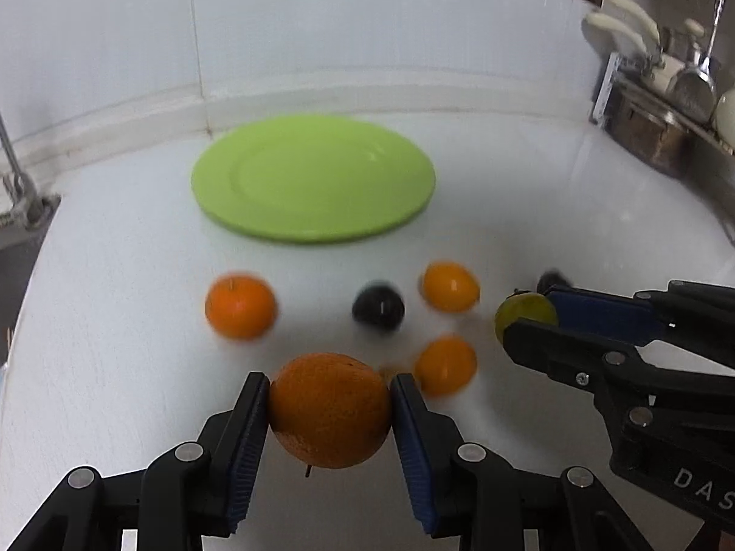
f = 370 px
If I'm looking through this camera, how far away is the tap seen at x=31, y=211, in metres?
0.308 metres
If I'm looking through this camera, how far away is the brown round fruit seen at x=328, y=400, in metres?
0.099 metres
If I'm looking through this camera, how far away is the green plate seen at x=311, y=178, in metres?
0.329 metres
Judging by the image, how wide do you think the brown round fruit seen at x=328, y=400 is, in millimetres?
36 millimetres
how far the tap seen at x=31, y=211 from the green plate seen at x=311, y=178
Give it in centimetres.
31.2 centimetres
